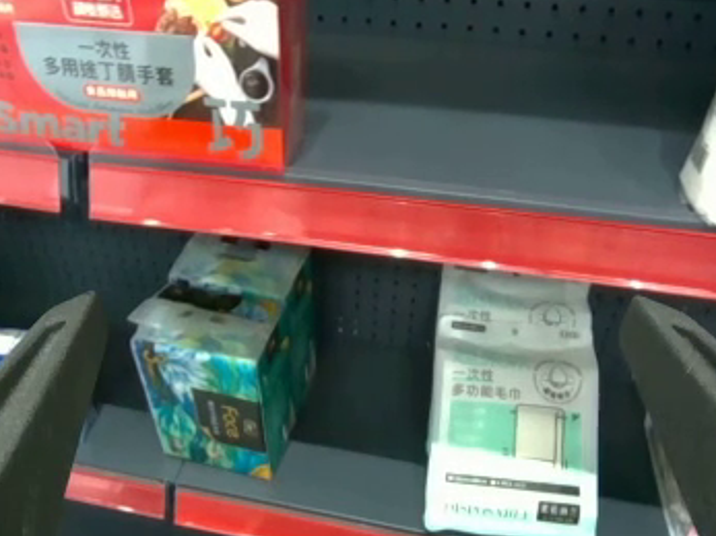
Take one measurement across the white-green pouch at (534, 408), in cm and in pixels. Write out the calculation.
True size ≈ 16.4 cm
Endpoints: (433, 402), (596, 413)
Size in pixels = √((596 - 433)² + (413 - 402)²) = 163 px
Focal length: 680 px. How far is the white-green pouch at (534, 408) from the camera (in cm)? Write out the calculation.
Depth = focal length × true size / size in pixels = 680 × 16.4 / 163 = 68.4 cm
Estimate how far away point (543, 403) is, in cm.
68.8
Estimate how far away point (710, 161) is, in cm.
40.3
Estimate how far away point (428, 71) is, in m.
0.582
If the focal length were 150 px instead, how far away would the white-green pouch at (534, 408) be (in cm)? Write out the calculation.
Depth = focal length × true size / size in pixels = 150 × 16.4 / 163 = 15.1 cm
